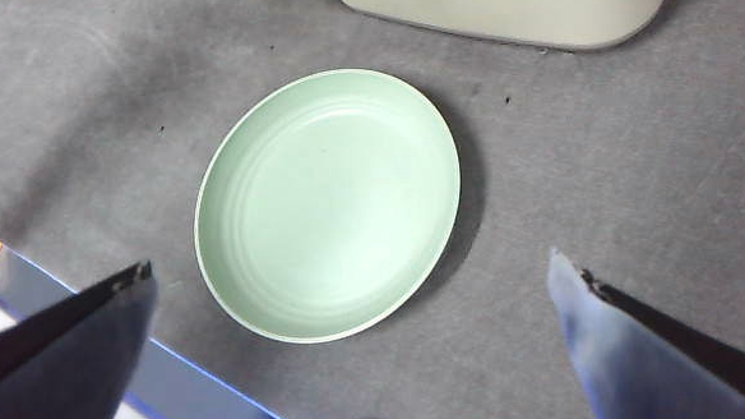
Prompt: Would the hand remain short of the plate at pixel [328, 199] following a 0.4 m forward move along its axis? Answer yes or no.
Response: No

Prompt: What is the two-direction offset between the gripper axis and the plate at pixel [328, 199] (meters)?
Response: Left 0.02 m, down 0.10 m

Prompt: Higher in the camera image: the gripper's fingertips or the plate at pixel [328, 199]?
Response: The plate at pixel [328, 199]

